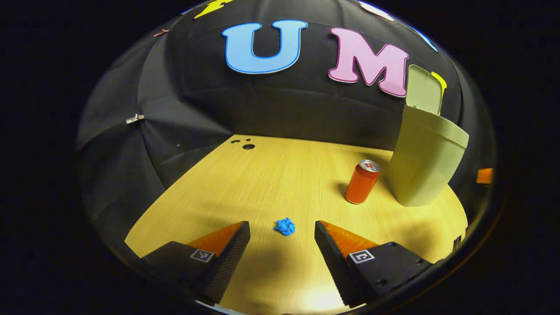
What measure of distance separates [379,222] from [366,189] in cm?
10.7

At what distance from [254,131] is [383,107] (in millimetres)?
606

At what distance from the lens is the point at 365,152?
56.4 cm

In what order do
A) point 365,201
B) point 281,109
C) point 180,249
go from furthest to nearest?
point 281,109 > point 365,201 > point 180,249

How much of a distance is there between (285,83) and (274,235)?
1.777 feet

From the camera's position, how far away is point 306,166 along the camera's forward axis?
0.471 m

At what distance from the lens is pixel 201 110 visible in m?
0.556

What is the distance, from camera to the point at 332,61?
1.161 ft

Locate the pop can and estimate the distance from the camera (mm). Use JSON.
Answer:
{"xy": [362, 181], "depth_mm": 274}

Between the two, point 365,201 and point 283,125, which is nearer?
point 365,201

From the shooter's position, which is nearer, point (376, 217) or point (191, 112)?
point (376, 217)

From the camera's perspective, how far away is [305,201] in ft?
1.075

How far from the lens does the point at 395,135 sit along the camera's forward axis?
48.5cm

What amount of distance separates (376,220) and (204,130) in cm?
78.9

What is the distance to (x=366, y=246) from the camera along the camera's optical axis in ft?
0.269

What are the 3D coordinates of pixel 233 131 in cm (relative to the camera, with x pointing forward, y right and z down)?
(65.5, -23.4, -17.7)

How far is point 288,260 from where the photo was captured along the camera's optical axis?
18.9 centimetres

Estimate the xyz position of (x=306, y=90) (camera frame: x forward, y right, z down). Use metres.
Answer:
(0.461, 0.099, -0.310)
